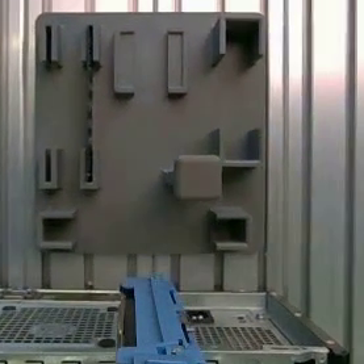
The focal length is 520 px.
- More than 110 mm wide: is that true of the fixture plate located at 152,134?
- yes
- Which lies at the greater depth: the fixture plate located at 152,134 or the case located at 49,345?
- the fixture plate
